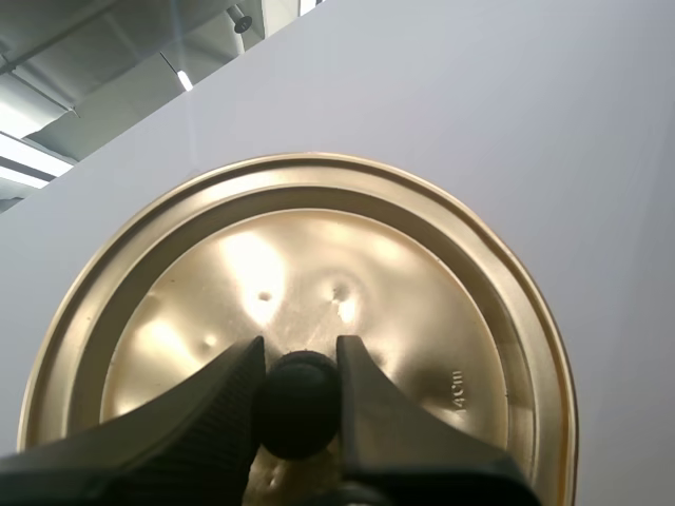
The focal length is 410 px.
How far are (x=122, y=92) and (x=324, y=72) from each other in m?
1.451

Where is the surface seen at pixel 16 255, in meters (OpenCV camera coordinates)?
(-0.282, 0.005, 0.348)

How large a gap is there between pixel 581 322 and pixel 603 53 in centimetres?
29.6

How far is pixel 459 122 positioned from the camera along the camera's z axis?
0.422 metres

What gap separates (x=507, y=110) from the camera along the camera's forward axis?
42.9 centimetres

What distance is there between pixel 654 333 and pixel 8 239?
643 mm

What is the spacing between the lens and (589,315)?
0.433 m

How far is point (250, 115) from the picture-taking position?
1.294 feet

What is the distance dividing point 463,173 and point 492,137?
5.1 cm

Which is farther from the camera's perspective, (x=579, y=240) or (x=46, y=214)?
(x=579, y=240)

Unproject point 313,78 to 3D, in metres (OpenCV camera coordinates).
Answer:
(-0.031, -0.171, 0.407)

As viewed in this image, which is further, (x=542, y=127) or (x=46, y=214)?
(x=542, y=127)

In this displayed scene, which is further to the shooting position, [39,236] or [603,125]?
[603,125]

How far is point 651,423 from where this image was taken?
0.445 m

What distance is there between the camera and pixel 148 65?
1.545 metres

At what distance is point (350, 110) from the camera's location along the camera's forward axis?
40.9 centimetres

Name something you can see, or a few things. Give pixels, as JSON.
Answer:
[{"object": "gold lid", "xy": [422, 315]}]

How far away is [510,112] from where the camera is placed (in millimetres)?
429
